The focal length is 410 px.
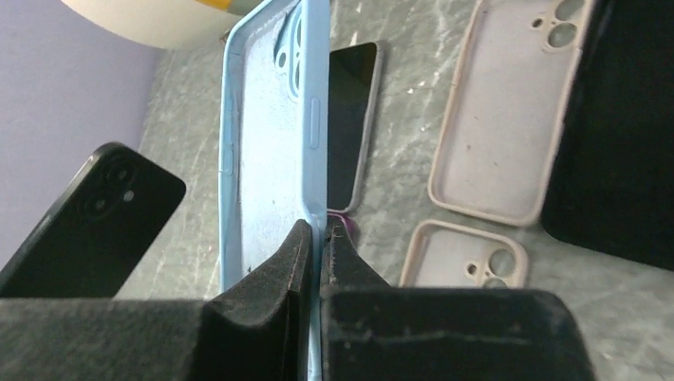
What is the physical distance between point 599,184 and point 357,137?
0.586 ft

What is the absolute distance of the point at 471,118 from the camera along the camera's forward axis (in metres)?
0.272

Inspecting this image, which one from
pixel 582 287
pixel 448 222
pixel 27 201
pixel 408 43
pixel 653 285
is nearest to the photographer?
pixel 653 285

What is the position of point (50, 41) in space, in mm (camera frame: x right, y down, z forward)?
(-457, -239, 647)

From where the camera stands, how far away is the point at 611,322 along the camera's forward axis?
201 mm

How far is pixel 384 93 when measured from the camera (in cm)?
33.7

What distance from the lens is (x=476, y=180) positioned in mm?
262

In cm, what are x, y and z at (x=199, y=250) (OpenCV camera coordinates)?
(-16.5, 7.2, 49.8)

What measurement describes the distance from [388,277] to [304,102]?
0.192 metres

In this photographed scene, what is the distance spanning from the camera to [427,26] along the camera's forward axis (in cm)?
31.9

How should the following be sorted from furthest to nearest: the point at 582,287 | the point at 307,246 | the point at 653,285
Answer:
1. the point at 582,287
2. the point at 653,285
3. the point at 307,246

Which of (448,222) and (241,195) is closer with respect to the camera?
(241,195)

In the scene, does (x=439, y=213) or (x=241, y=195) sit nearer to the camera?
(x=241, y=195)

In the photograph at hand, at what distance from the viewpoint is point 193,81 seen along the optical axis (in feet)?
2.005

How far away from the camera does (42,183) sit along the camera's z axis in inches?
25.29

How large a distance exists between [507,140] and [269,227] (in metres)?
0.162

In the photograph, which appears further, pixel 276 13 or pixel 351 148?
pixel 351 148

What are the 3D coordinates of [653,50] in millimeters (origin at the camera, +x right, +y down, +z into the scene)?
(163, -72, 206)

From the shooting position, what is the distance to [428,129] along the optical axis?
0.983 ft

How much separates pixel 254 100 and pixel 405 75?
6.93 inches

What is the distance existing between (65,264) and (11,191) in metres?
0.542

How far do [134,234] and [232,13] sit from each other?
0.226 meters

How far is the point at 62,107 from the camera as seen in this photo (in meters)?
0.660
